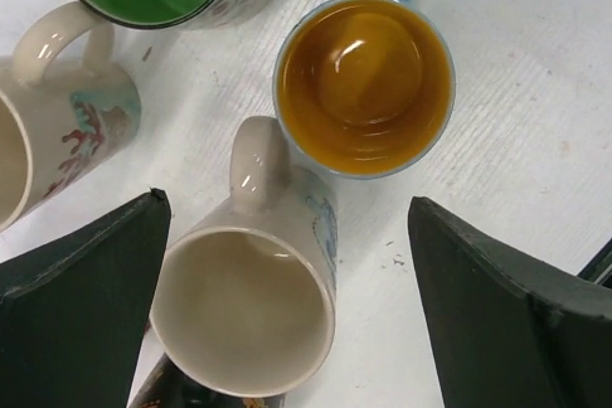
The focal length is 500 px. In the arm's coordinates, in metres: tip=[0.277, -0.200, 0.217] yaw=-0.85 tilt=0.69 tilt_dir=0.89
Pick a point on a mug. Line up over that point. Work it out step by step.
Mug: at (0, 131)
Going straight down, the gripper lands at: (325, 135)
Offset right in the picture ~ -0.206 m
Offset up in the picture ~ -0.007 m
Picture right, in the arm's axes = (cos(yaw), sin(yaw)) = (cos(-0.85), sin(-0.85)) = (0.660, -0.751)
Picture up, in the arm's axes = (-sin(yaw), cos(yaw)) = (0.751, 0.660)
Move = offset right * picture right + offset up * picture up = -0.206 * (0.660, -0.751) + (-0.007) * (0.751, 0.660) = (-0.141, 0.150) m
Target = tip + move = (0.277, -0.200) + (-0.141, 0.150) = (0.136, -0.050) m
Length of the move = sqrt((-0.141)**2 + 0.150**2) = 0.206 m
Lined up already (within 0.02 m)? 0.206 >= 0.02, so no
